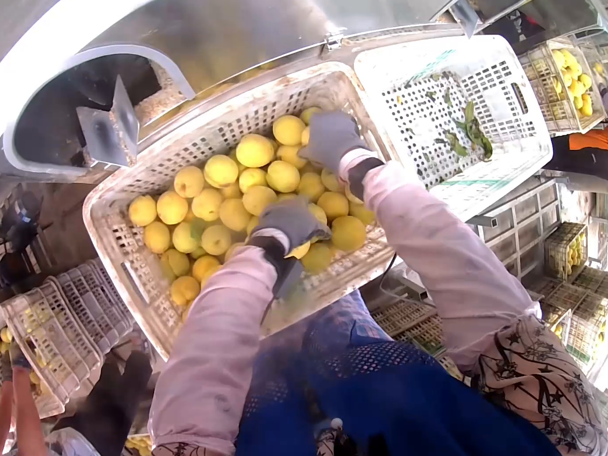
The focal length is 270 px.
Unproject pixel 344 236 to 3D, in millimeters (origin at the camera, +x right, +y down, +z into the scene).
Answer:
(80, 16, 532)

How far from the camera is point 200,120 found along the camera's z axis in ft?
1.24

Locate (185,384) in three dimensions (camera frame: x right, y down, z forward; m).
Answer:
(-0.112, 0.147, 0.209)

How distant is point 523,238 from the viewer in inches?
57.44

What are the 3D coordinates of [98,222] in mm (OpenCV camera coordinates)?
(-362, -17, 380)

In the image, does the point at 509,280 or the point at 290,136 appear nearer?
the point at 509,280

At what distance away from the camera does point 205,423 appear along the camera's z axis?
0.18 metres

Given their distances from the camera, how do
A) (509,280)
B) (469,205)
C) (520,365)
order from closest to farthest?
1. (520,365)
2. (509,280)
3. (469,205)

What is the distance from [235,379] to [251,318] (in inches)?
3.24

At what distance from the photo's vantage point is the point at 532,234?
1.46m

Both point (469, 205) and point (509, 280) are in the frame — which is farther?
point (469, 205)

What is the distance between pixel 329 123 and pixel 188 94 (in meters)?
0.24

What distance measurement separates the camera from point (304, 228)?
433mm

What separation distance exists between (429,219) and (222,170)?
0.41 meters

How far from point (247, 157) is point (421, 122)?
0.51 m

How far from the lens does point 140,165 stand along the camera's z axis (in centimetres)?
37.8

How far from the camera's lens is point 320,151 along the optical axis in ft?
1.48

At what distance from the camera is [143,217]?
1.607 ft

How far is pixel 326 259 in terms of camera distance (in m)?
0.54

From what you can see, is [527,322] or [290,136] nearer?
[527,322]

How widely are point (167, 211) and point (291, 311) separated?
0.33 metres

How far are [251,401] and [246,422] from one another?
3.1 centimetres

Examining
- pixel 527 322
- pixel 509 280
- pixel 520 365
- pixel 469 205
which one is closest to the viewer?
pixel 520 365
